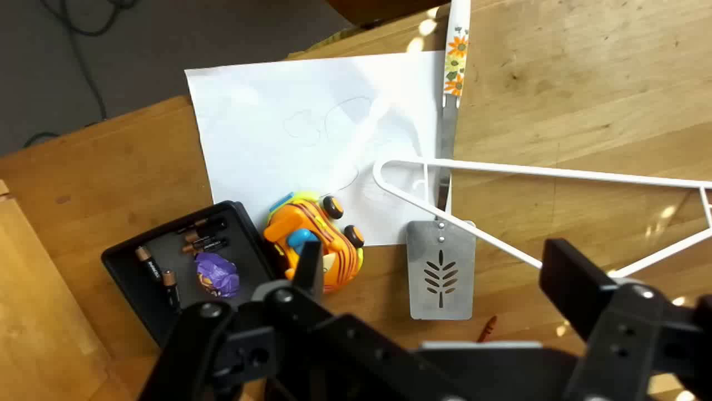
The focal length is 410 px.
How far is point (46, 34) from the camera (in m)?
1.173
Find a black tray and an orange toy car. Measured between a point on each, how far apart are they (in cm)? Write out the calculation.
Black tray: at (144, 293), depth ~ 48.5 cm
Orange toy car: at (300, 224), depth ~ 42.7 cm
Difference in the image plane ~ 21.0 cm
Depth difference = 48.5 - 42.7 = 5.8 cm
Straight-line distance = sqrt(difference in the image plane**2 + depth difference**2) = sqrt(21.0**2 + 5.8**2) = 21.8 cm
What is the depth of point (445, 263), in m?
0.471
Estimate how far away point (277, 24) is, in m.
1.138
